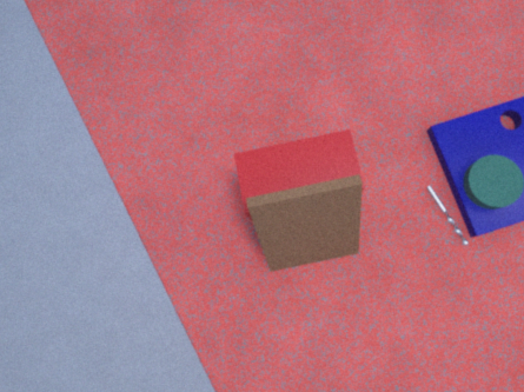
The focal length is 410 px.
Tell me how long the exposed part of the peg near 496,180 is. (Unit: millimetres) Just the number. 14
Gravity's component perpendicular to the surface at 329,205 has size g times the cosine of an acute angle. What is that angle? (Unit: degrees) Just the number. 65
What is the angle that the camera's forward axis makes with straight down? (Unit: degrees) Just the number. 12
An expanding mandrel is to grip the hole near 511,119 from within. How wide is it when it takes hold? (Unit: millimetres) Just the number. 21
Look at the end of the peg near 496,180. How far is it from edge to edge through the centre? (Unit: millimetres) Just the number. 50
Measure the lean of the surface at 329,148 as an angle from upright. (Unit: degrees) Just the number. 90
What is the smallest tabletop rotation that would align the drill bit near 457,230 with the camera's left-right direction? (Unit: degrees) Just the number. 61
